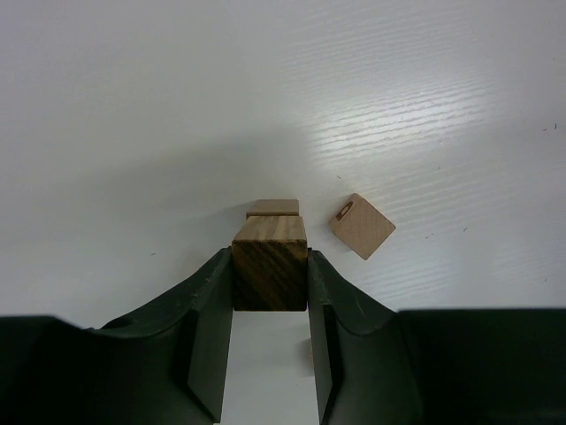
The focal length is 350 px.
1. Quick one: depth of point (x=554, y=254)?
252 mm
2. What's the camera depth reading for point (x=439, y=187)?
246 mm
3. i need the depth for point (x=518, y=225)
249 mm
4. what is distance of point (x=249, y=276) to the camera
137 mm
5. Quick one: depth of point (x=523, y=305)?
259 mm
6. What is the distance between the camera and point (x=63, y=173)?
250 mm
7. What depth would a depth sensor at the camera report for point (x=159, y=39)?
232 mm
